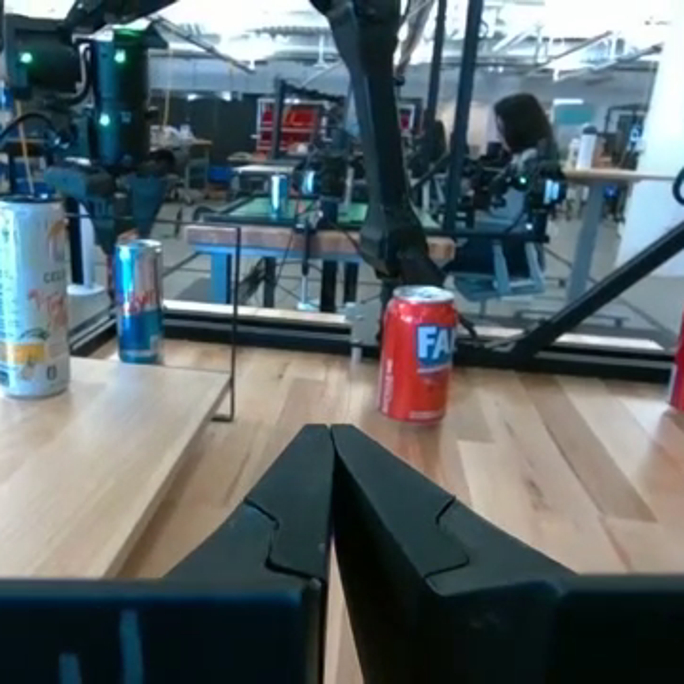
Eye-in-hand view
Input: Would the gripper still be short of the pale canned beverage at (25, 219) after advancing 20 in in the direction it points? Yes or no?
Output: No
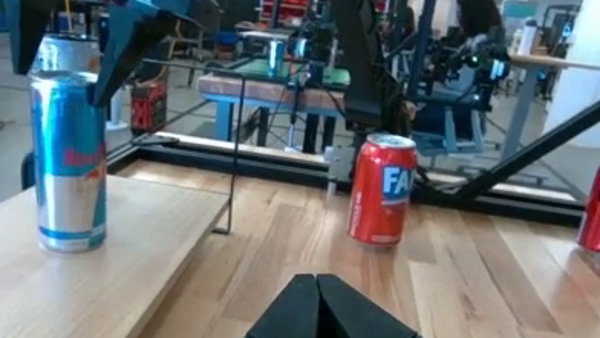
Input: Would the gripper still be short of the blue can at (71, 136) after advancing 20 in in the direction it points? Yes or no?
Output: No
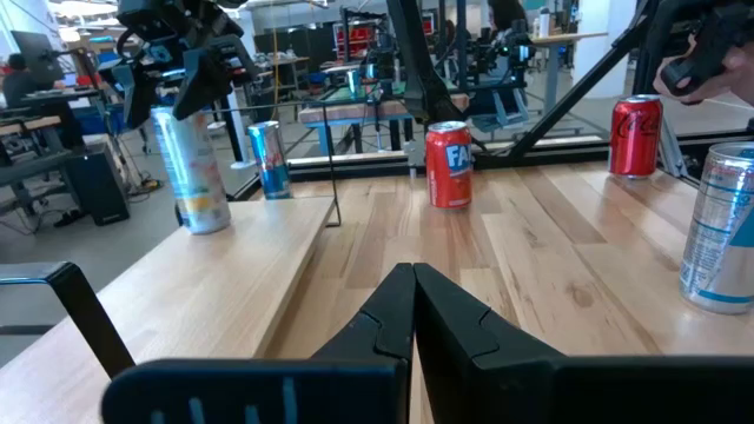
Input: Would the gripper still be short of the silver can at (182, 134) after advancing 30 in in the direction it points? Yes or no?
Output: No
